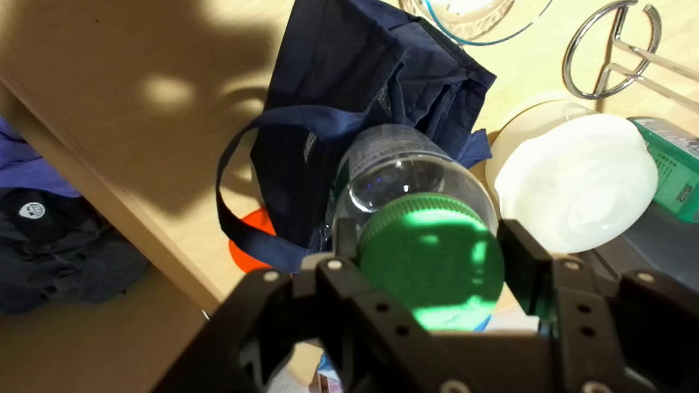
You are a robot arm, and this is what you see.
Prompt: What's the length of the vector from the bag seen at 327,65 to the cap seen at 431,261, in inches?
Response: 10.6

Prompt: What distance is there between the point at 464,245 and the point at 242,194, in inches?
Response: 18.7

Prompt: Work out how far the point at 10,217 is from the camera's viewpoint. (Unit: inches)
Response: 28.0

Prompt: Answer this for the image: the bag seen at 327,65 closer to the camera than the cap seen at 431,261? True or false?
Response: false

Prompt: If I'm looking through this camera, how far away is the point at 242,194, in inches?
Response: 22.7

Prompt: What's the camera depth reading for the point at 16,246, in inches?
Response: 30.5

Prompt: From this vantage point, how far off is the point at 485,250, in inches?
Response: 5.8

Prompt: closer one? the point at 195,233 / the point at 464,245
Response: point at 464,245

